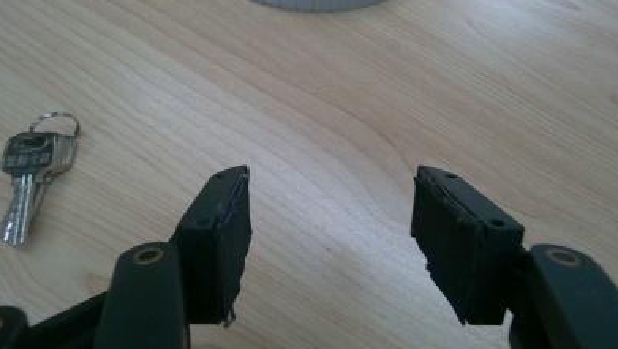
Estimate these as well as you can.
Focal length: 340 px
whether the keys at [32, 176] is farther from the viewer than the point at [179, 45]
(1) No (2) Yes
1
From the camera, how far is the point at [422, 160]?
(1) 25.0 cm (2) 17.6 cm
2
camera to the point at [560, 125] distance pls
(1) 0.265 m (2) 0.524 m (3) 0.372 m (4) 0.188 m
4
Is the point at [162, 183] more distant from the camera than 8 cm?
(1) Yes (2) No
1
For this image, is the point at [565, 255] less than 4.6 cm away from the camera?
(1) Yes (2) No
2
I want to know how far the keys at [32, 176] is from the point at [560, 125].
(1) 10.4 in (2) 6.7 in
1
